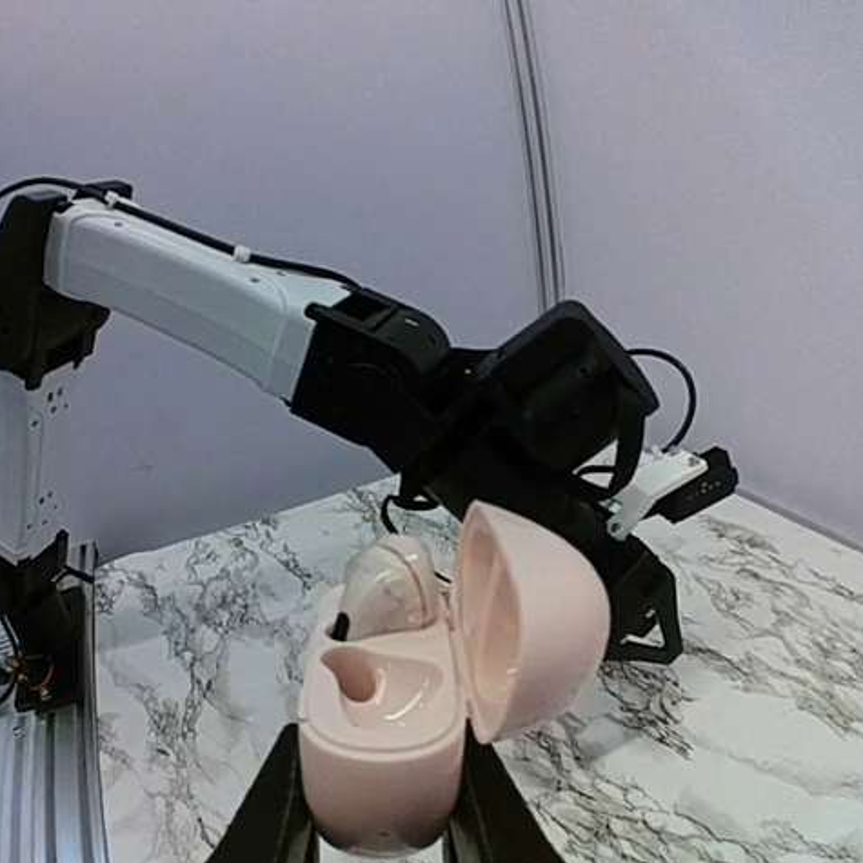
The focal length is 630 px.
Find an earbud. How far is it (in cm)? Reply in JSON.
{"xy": [393, 585], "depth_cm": 8.9}
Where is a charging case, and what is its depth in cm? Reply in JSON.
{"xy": [416, 685], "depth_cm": 7.7}
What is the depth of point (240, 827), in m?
0.07
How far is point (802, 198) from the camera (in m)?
0.50
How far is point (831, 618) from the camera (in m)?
0.42
